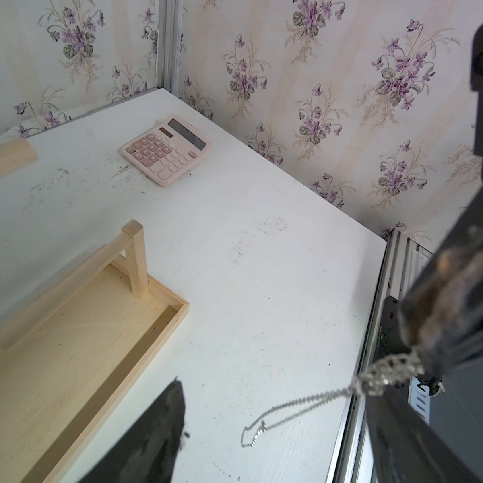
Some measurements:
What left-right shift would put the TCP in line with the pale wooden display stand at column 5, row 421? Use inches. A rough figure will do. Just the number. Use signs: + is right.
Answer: -11
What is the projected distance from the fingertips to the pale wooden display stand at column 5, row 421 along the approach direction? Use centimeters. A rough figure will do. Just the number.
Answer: 11
